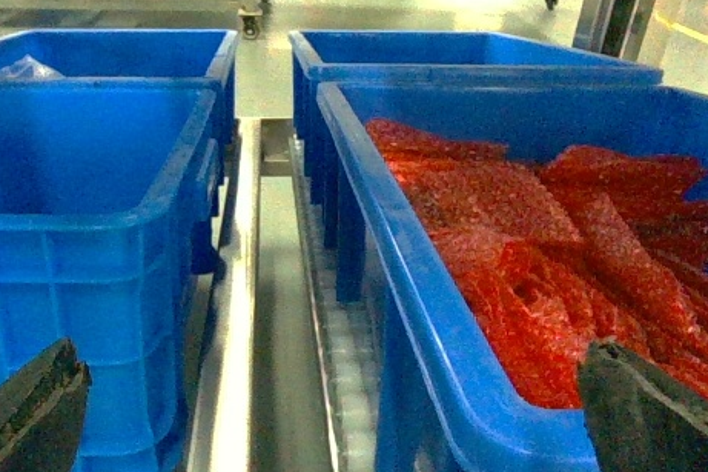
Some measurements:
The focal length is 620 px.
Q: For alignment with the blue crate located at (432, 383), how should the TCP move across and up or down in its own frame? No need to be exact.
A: right 4 cm, down 7 cm
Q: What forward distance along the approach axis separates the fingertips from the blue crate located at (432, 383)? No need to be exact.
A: 6 cm
